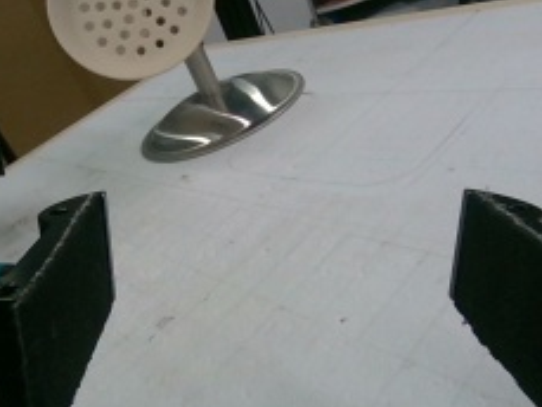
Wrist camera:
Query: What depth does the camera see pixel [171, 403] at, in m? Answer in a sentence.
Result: It's about 0.188 m away.
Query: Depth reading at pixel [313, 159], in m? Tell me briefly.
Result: Around 0.303 m.
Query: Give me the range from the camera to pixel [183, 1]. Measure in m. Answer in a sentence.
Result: I'd say 0.321 m.
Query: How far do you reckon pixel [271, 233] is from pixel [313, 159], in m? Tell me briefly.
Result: Roughly 0.066 m in a straight line.
